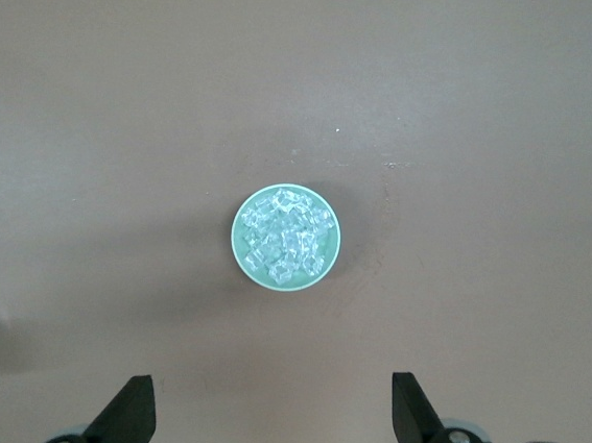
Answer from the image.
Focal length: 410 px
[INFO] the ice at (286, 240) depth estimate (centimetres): 51
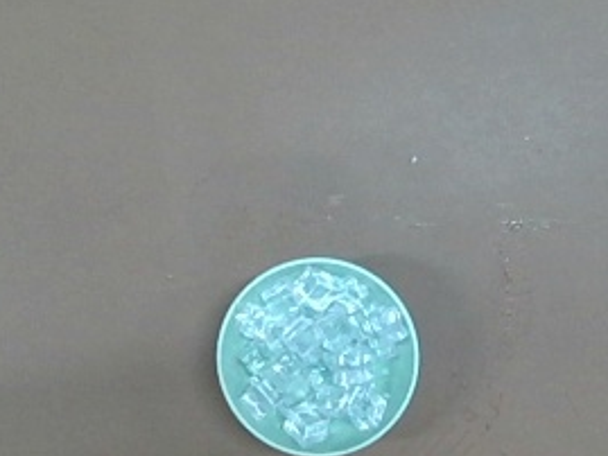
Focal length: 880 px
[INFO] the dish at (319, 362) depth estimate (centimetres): 59
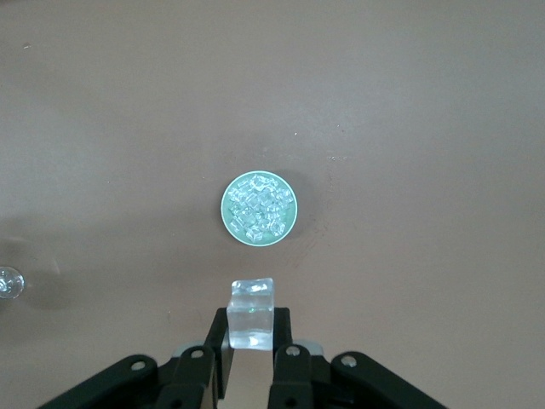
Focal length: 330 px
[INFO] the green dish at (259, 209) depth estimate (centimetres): 59
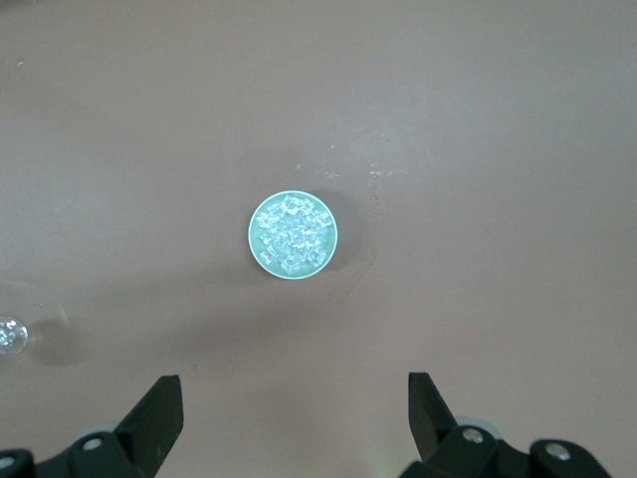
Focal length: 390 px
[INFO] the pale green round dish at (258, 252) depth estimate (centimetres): 59
